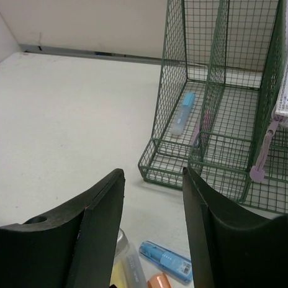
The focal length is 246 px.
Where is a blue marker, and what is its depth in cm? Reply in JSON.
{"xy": [167, 260], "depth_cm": 33.3}
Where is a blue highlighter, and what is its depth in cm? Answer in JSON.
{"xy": [183, 111], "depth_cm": 51.7}
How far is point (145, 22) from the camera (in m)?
0.66
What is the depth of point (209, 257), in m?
0.06
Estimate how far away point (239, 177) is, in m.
0.42
